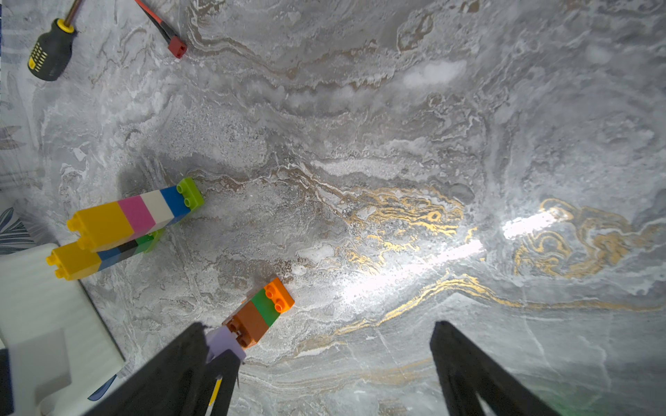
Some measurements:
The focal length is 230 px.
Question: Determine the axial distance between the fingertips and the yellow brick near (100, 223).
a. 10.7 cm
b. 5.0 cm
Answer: a

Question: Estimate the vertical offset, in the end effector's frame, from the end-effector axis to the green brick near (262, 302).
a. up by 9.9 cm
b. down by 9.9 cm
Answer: b

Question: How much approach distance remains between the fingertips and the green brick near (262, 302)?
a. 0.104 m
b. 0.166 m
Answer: a

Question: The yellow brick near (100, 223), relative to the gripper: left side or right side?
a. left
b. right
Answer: a

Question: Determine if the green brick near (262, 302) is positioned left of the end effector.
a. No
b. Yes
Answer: b

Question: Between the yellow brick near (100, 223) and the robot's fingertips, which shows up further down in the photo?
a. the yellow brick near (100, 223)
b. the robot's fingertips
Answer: b

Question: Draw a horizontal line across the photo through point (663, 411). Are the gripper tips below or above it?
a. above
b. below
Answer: a

